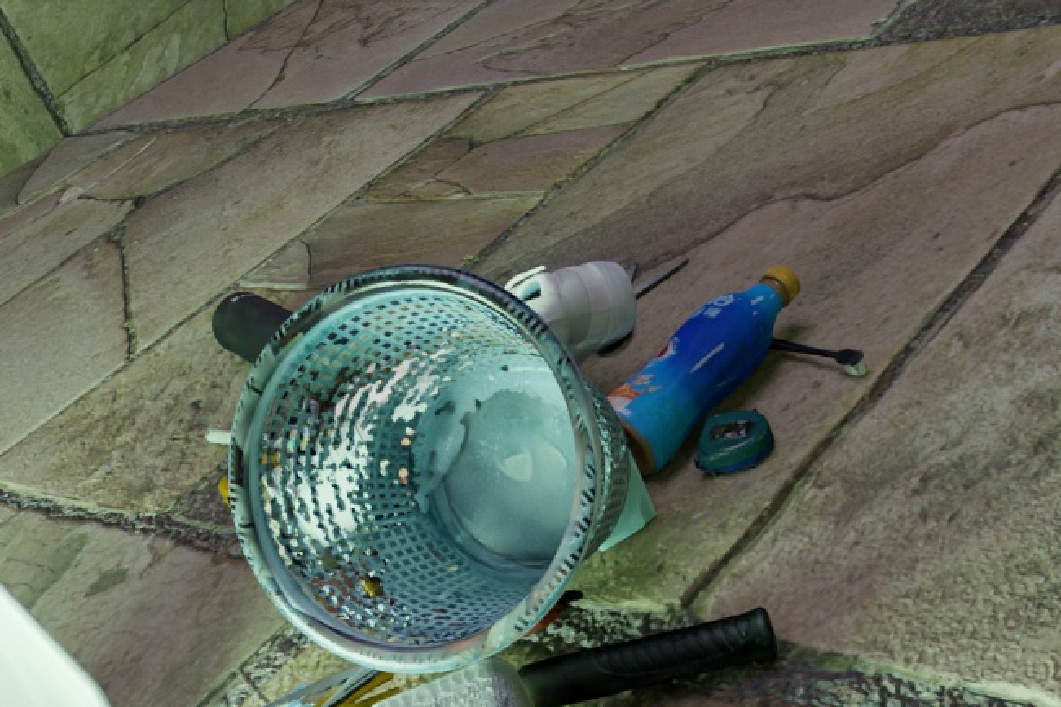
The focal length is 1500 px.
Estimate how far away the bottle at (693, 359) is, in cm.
113.2
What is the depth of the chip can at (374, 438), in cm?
105.7
